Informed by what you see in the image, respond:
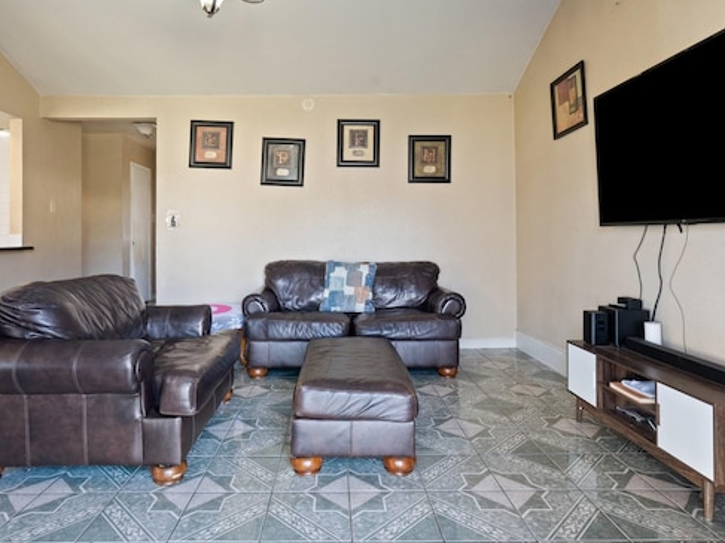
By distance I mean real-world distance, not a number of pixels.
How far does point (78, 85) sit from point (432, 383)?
4.57m

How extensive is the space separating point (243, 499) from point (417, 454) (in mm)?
881

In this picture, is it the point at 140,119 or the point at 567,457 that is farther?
the point at 140,119

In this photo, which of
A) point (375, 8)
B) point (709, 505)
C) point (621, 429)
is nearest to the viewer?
point (709, 505)

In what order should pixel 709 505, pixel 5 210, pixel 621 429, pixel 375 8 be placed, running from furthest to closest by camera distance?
pixel 5 210
pixel 375 8
pixel 621 429
pixel 709 505

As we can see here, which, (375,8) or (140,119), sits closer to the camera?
(375,8)

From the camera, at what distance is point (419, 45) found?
3.74m

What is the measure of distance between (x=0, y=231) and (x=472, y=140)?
505cm

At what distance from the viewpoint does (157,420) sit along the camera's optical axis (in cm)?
174

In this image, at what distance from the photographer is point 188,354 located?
2.13 m

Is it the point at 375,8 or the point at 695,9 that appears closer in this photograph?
the point at 695,9

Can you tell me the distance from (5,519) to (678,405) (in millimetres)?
2679

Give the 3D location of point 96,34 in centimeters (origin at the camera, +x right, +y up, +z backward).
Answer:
(-236, 210, -355)

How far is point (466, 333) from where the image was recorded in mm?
4437

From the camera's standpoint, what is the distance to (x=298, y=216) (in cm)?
443

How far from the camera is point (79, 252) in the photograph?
4.84 m

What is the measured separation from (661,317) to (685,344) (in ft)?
0.70

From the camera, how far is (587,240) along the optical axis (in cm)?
308

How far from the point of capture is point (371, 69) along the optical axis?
13.2ft

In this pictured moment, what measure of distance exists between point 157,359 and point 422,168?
3300 mm

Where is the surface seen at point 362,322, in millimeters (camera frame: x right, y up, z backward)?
(-3, -431, -3465)

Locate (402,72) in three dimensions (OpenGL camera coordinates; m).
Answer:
(0.40, 2.01, -4.08)

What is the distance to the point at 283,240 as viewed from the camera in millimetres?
4429
